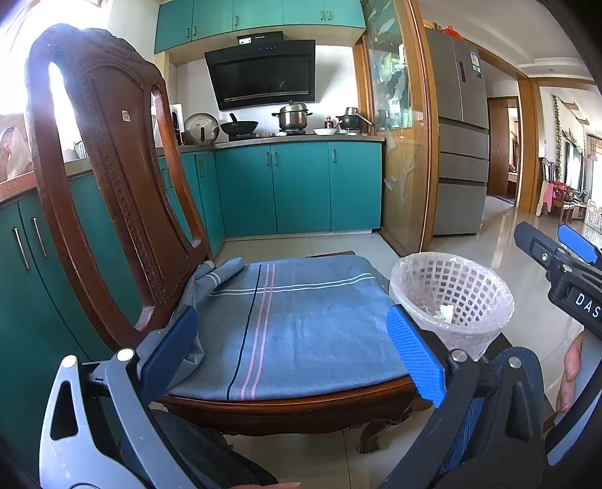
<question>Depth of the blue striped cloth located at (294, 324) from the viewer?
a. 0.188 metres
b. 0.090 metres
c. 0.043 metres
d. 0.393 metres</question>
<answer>d</answer>
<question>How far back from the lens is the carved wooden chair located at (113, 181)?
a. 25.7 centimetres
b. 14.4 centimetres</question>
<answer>a</answer>
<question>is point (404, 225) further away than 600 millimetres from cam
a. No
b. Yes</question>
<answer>b</answer>
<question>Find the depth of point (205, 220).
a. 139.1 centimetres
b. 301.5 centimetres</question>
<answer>a</answer>
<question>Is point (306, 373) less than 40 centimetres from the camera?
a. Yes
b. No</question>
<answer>a</answer>
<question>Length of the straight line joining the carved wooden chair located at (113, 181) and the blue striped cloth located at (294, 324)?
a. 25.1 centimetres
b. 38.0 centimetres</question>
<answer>b</answer>
